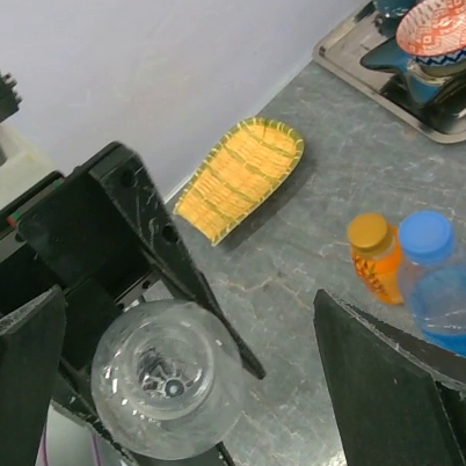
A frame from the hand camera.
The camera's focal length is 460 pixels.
The gripper's remaining advance to be level with the blue cap seen at (426, 233) is 10.8 cm.
The z-distance from the camera to the blue bottle is 31.5 cm.
To reach the blue bottle, the hand has to go right.
With respect to the fingers, the blue cap seen at (426, 233) is located on the right.
